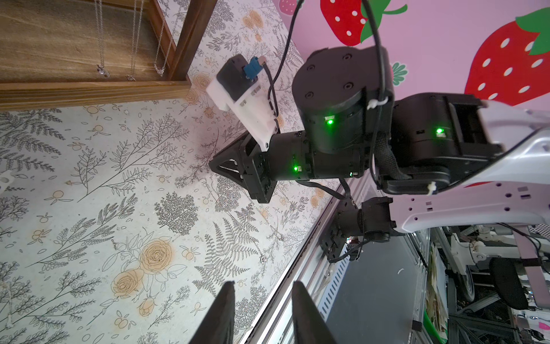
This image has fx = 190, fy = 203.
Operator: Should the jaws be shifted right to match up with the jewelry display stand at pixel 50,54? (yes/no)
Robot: no
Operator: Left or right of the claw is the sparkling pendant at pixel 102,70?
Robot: left
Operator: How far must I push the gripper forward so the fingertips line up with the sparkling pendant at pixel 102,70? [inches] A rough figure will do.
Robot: 9 inches
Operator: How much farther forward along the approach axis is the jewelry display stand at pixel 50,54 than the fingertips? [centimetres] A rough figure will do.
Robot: 22 centimetres
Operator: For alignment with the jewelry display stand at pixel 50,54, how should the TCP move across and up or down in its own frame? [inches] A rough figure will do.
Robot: left by 11 inches, up by 4 inches
